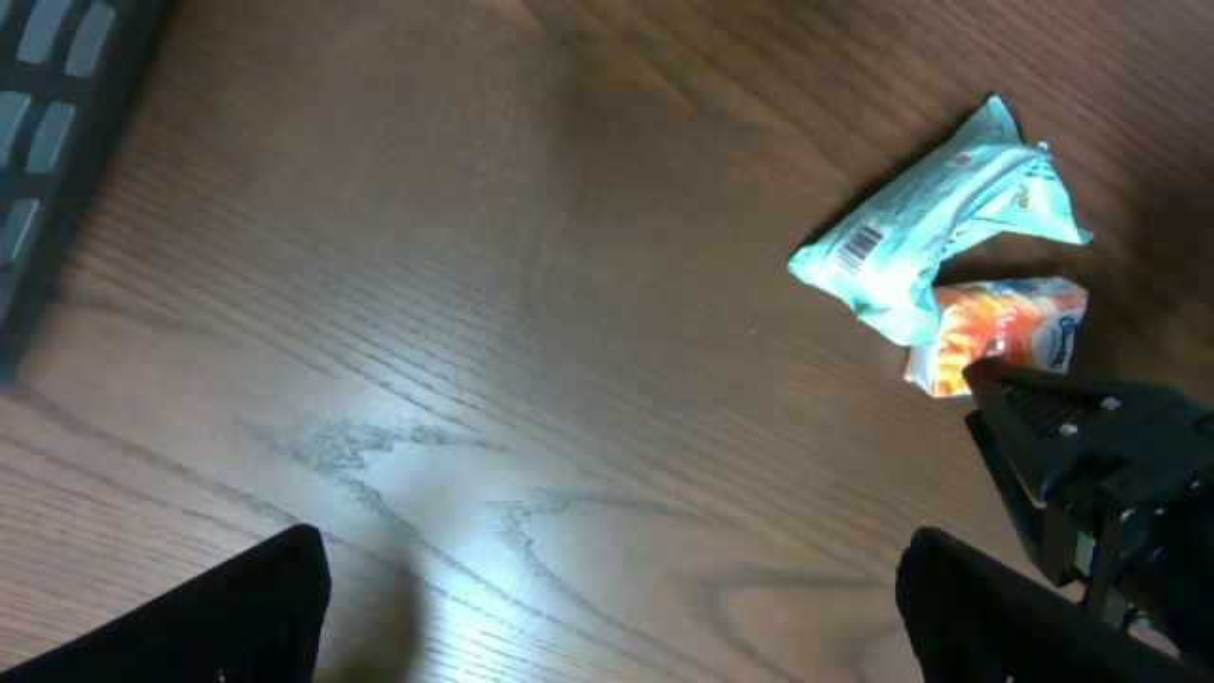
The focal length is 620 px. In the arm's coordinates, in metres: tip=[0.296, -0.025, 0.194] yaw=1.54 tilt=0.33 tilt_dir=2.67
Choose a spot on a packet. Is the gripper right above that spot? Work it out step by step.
Packet: pixel (983, 190)
Going straight down, the gripper lands at: (547, 346)
Error right in the image ≈ 0.185 m
Error up in the image ≈ 0.073 m
Image right, in the arm's axes = (cos(yaw), sin(yaw)) = (cos(1.54), sin(1.54)) = (0.031, 1.000)
Image up, in the arm's axes = (-sin(yaw), cos(yaw)) = (-1.000, 0.031)
Move = error right × image right + error up × image up = 0.185 × (0.031, 1.000) + 0.073 × (-1.000, 0.031) = (-0.067, 0.187) m
Goal = tip + move = (0.296, -0.025) + (-0.067, 0.187) = (0.229, 0.162) m
Distance to move = √((-0.067)² + 0.187²) = 0.199 m
Lined up (within 0.02 m)? 0.199 ≥ 0.02, so no
